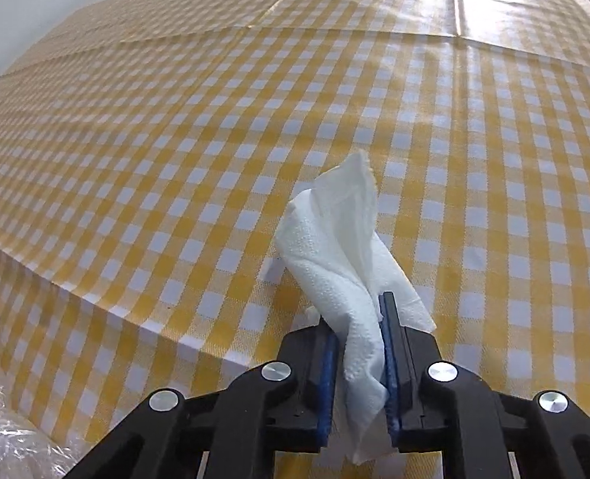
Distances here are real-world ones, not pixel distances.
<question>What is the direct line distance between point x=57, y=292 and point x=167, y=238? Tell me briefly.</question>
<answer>I get 0.078 metres.</answer>
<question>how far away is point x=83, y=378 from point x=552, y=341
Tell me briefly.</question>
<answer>My estimate is 0.210 metres.</answer>
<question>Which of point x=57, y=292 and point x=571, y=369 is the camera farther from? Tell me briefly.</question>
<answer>Point x=57, y=292 is farther.</answer>
